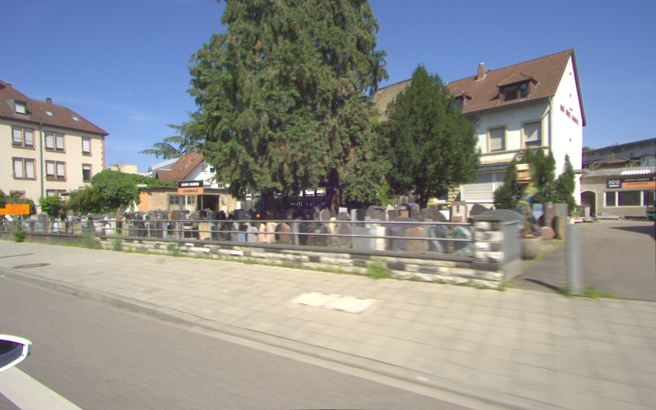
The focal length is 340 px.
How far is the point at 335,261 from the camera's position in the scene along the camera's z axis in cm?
697

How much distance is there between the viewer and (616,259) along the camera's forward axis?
766cm

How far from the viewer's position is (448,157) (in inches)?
645

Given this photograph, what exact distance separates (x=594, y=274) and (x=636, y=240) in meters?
7.27

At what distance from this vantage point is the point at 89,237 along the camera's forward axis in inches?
495

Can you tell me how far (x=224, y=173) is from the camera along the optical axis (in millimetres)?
12011

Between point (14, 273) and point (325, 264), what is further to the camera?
point (14, 273)

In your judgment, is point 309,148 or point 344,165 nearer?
point 309,148

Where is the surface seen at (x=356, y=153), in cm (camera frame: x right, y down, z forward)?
(144, -282, 1704)

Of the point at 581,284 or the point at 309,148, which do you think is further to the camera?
the point at 309,148

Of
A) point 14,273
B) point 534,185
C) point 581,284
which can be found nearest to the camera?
point 581,284

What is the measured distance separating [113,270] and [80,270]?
0.83 m

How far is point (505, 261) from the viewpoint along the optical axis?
304 inches

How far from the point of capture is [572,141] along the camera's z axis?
29002 mm

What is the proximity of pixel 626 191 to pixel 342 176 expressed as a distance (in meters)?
25.3

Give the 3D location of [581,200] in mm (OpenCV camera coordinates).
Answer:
(22796, -925, 30234)

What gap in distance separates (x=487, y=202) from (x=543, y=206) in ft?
9.83

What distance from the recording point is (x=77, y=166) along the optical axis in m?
42.8

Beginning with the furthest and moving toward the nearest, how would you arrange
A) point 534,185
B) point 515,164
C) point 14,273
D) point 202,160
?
1. point 515,164
2. point 534,185
3. point 202,160
4. point 14,273

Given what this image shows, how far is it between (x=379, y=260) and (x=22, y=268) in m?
9.12

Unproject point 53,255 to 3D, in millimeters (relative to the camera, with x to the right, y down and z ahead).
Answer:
(-8996, 1377, 10959)

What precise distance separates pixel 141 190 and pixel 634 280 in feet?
113

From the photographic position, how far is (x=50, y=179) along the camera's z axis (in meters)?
40.2
